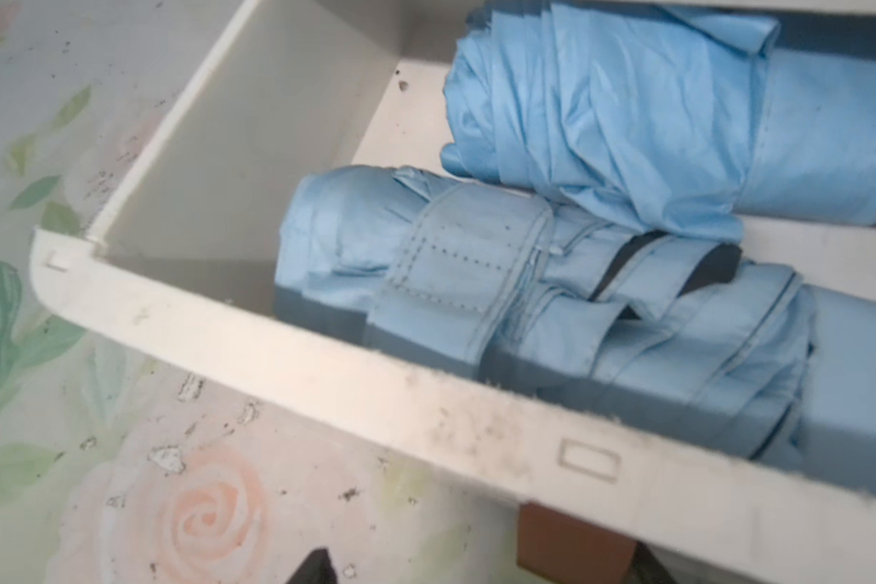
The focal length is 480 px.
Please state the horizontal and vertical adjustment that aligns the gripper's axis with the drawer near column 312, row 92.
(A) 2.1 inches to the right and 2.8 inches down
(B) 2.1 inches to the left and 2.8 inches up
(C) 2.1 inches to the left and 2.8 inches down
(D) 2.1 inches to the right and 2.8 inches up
(B) 2.1 inches to the left and 2.8 inches up
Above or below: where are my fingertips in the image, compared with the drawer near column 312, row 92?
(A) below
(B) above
(A) below
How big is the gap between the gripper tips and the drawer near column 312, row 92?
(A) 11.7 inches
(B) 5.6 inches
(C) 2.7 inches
(B) 5.6 inches
